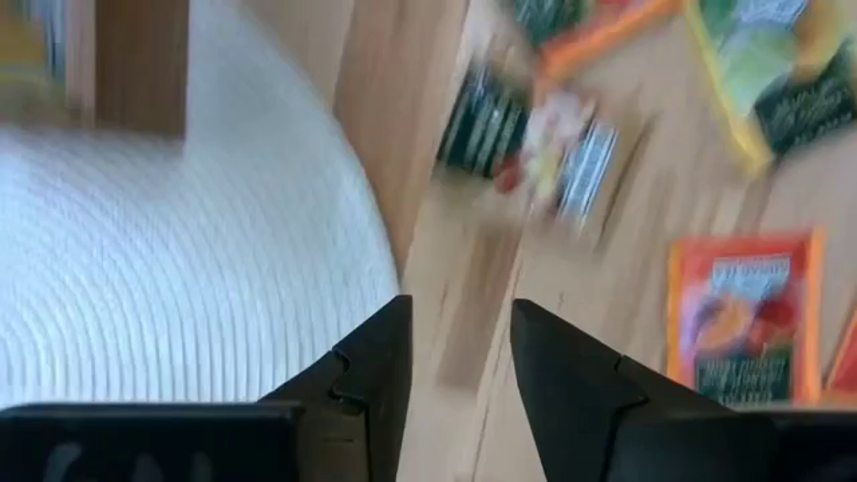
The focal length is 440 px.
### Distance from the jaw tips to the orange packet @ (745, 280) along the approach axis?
Around 7.1 centimeters.

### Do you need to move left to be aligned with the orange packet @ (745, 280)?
No.

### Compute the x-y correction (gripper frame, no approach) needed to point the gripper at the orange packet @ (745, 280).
Right by 12.4 centimeters, down by 2.2 centimeters.

